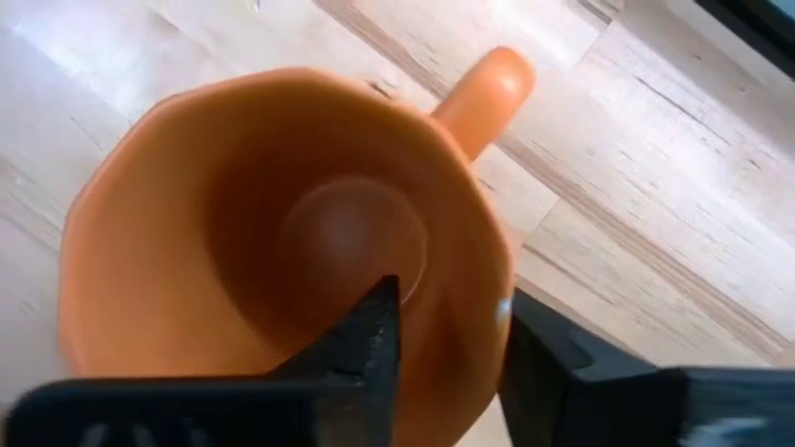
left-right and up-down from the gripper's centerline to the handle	Right by 2.1 centimeters; up by 4.5 centimeters
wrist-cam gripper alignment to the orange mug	Left by 5.1 centimeters; up by 1.9 centimeters
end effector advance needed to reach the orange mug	3.1 centimeters
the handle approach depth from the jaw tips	7.3 centimeters
